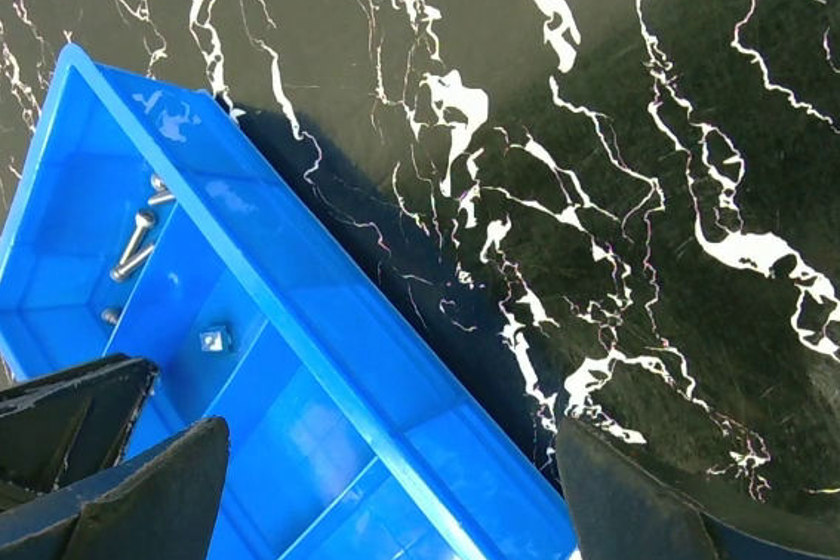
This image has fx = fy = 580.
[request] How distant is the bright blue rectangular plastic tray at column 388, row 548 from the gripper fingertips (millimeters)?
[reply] It measures 197 mm.
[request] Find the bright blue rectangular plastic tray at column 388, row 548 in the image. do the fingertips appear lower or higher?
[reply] In the image, the fingertips appear higher than the bright blue rectangular plastic tray at column 388, row 548.
